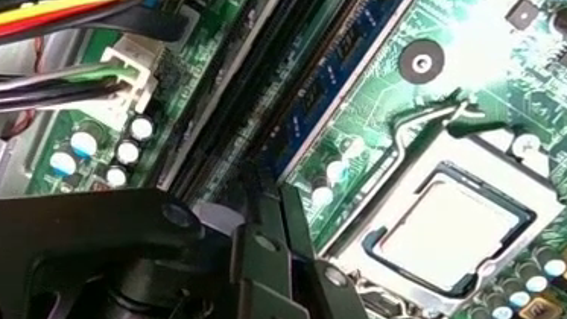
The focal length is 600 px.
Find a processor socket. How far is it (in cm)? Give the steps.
Position in the image: (455, 210)
Edge pixels: (403, 296), (503, 131)
Span in the image = sqrt((503 - 403)^2 + (296 - 131)^2) = 193 px
Physical span ≈ 6.0 cm
Depth = focal length * physical span / span in the image = 600 * 6.0 / 193 = 18.7 cm
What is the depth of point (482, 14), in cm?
15.2
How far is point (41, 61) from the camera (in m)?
0.174
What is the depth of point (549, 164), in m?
0.172
